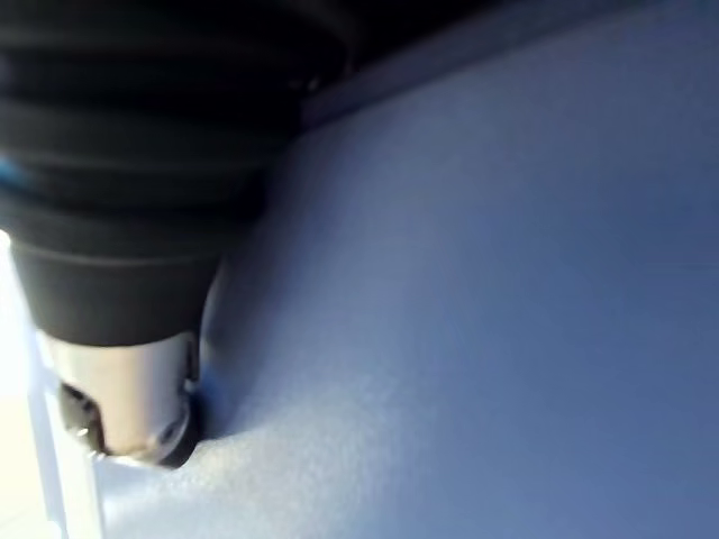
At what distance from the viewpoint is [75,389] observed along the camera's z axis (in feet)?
0.485

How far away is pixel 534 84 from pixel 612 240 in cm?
4.3

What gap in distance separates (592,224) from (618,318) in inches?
0.87

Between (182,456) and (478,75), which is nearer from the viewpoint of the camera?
(478,75)

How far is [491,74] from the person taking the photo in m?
0.086

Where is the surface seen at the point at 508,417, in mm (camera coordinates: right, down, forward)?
(42, 35, 89)

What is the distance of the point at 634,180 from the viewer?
74 mm

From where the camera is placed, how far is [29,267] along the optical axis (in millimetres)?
104

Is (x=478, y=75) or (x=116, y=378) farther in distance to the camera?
(x=116, y=378)

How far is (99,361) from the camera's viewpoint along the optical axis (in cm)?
12.1

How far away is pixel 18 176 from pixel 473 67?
0.145m

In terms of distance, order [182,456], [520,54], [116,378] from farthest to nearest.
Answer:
[182,456]
[116,378]
[520,54]

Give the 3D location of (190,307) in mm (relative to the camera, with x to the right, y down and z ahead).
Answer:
(-58, 8, 124)

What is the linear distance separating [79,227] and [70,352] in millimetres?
48

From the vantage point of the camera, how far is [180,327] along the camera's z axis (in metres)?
0.126

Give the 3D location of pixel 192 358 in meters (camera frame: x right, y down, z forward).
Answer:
(-0.065, 0.031, 0.140)

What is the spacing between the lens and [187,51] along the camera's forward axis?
8.6cm

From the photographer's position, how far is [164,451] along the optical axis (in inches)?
5.68

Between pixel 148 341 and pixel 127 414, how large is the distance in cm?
3.7

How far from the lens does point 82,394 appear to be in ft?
0.480

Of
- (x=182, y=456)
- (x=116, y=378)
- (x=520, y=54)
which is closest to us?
(x=520, y=54)

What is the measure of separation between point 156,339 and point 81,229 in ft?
0.143
